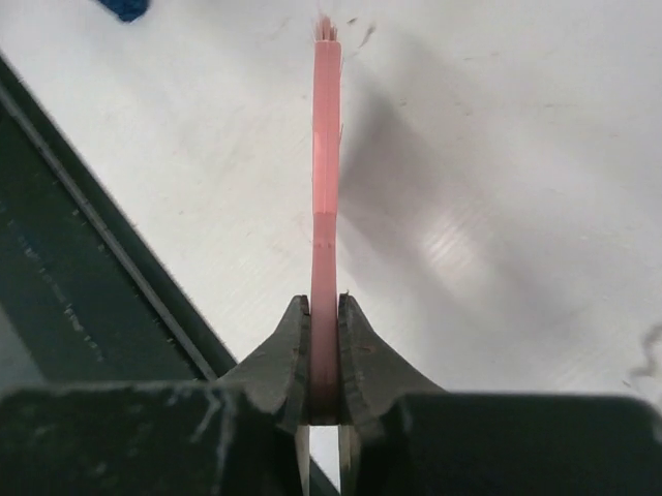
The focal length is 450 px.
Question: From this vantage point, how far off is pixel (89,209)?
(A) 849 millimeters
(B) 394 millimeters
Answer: B

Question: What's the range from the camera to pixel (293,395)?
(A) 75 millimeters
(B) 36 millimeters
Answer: A

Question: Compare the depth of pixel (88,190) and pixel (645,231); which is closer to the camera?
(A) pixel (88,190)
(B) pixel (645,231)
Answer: B

